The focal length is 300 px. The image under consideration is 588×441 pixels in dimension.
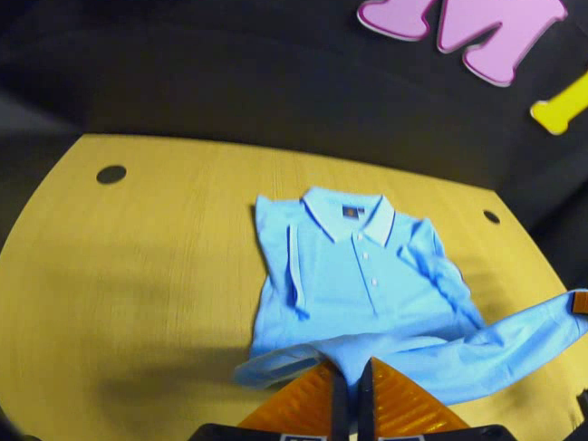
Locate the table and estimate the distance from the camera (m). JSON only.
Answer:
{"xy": [122, 281], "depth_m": 0.297}

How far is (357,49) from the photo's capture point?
1.097 feet

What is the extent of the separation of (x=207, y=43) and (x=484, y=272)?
0.64 meters

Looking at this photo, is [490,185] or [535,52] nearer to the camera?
[535,52]

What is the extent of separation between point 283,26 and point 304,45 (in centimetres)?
4.9

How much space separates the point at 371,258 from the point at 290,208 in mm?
154

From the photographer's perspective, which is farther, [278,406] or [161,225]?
[161,225]

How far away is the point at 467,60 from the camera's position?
32.6 cm

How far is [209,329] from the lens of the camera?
0.28m

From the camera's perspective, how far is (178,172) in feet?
1.54

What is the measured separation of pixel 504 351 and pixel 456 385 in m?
0.05

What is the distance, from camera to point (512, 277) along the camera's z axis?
0.45 m

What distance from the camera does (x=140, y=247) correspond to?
34.1cm

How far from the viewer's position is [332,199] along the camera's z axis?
50.0 cm

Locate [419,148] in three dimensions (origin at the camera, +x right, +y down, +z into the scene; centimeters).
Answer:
(25.7, -17.4, 54.1)

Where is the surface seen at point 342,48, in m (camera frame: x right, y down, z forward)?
(0.052, -0.278, 0.335)

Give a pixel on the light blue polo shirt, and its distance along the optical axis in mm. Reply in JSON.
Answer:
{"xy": [359, 281], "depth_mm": 374}

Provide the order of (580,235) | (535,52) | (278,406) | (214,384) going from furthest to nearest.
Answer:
(580,235) > (535,52) > (214,384) > (278,406)

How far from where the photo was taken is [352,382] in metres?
0.11
